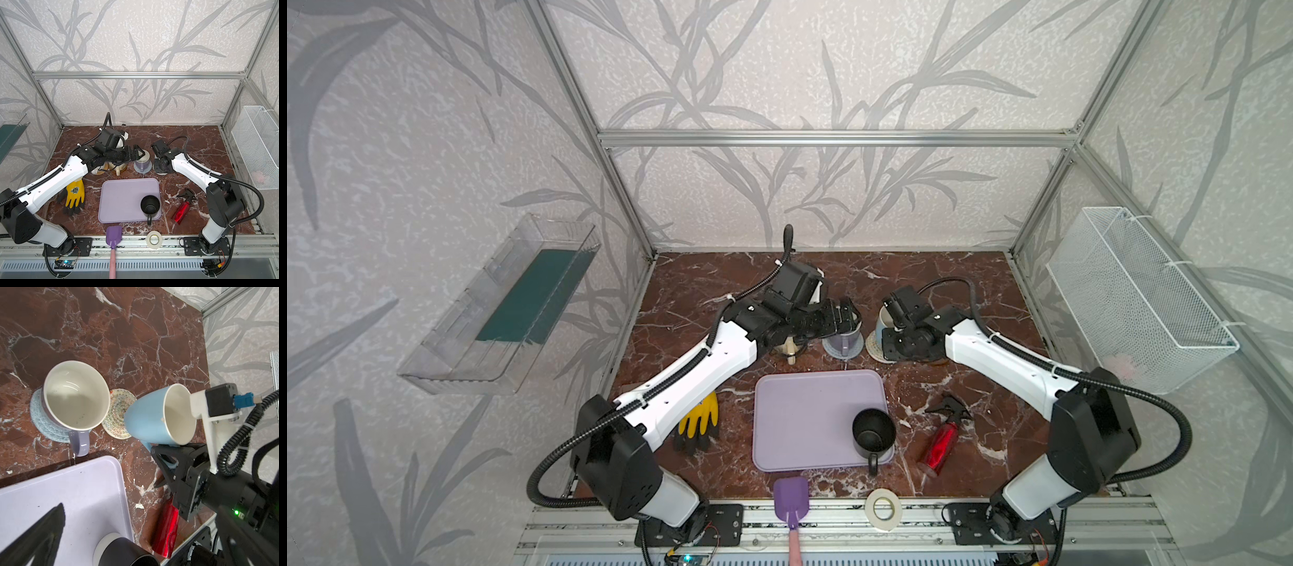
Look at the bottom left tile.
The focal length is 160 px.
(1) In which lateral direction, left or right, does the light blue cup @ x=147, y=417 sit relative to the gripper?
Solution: The answer is right.
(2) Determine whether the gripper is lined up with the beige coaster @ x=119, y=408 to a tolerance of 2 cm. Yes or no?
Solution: no
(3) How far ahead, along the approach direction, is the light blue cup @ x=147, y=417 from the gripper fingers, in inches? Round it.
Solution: Something like 6 in.
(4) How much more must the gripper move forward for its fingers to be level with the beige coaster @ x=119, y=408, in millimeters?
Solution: 266 mm ahead.
